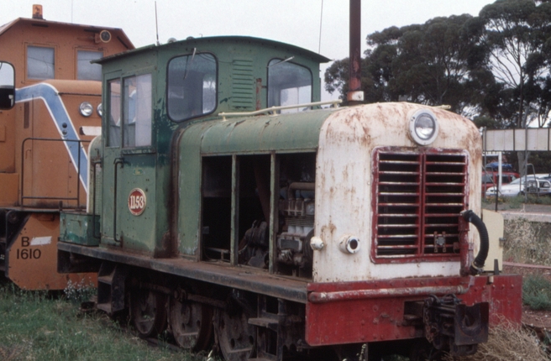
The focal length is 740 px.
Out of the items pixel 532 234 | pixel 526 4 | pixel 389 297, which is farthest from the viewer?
pixel 526 4

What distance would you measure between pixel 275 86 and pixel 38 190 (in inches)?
192

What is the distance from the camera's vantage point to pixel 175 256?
7.40 meters

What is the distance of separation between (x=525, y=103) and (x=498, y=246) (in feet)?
102

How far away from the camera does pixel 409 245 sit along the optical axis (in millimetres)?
5604

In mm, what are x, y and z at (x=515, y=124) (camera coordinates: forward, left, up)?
(36444, -11749, 2735)

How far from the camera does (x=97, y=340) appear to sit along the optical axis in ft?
23.5

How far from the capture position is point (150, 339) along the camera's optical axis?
7781mm

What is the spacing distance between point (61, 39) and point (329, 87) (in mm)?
25328

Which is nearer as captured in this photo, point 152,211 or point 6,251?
point 152,211

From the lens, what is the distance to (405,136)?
5528mm

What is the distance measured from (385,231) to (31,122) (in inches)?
278

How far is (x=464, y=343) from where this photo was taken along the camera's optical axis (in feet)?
16.9

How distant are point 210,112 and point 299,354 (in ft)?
8.78

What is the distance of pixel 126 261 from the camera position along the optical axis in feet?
24.9

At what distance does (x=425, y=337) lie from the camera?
558cm

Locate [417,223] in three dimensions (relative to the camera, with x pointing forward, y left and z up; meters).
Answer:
(5.61, -1.08, -0.33)

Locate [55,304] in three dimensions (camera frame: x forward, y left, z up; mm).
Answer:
(9311, 2750, -1551)

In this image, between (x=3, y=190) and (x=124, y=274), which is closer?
(x=124, y=274)

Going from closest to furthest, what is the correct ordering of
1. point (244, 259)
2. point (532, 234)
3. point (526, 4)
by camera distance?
point (244, 259), point (532, 234), point (526, 4)

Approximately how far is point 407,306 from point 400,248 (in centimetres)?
43

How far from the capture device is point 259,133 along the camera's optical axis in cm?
621

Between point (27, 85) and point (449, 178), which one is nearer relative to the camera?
point (449, 178)
